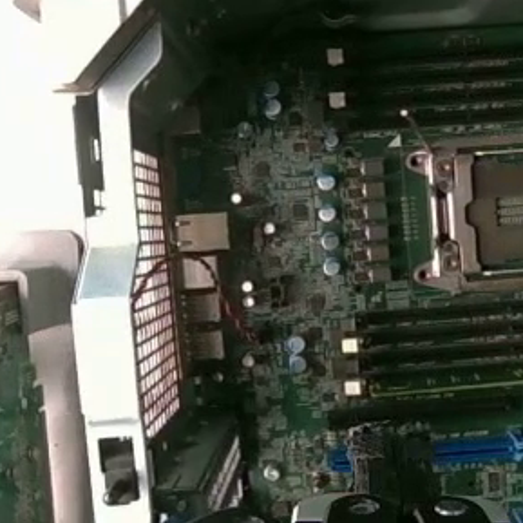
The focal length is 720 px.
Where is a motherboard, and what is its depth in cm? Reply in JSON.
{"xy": [487, 266], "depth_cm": 34.8}
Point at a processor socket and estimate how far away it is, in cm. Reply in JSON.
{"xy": [516, 199], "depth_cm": 34.8}
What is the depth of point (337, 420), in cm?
34.8
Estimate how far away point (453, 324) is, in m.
0.350
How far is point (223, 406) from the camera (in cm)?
34.6
